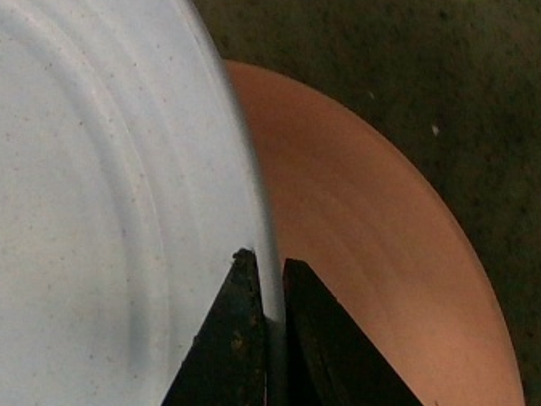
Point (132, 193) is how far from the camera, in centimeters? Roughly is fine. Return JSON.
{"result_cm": 12}
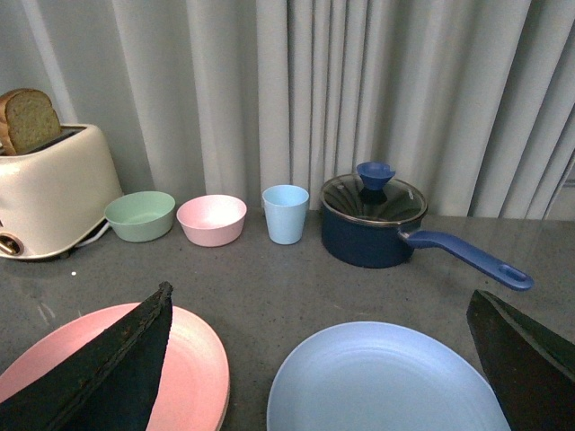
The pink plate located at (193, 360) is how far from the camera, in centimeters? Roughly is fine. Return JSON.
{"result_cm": 39}
